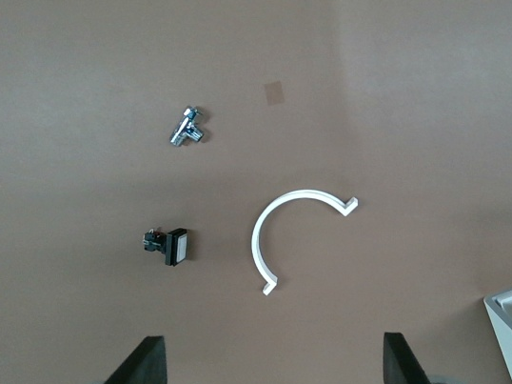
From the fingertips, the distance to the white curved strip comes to 0.375 m.
